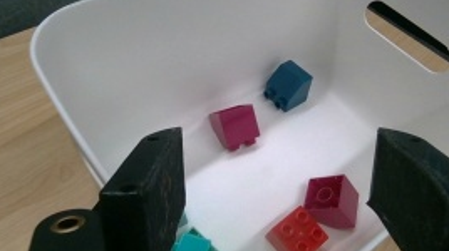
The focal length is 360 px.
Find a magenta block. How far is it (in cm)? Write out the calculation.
Position in the image: (332, 194)
Edge pixels: (305, 201), (357, 201)
Span in pixels = 357 − 305 = 52 px
Actual span ≈ 4.2 cm
Distance = focal length × actual span ÷ span in pixels = 360 × 4.2 ÷ 52 = 29.1 cm
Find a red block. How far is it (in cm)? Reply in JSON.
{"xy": [295, 236], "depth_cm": 26.1}
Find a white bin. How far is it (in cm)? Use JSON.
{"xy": [159, 52], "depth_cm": 25.0}
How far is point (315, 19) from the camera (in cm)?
32.9
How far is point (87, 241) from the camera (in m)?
0.063
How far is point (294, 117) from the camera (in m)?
0.350
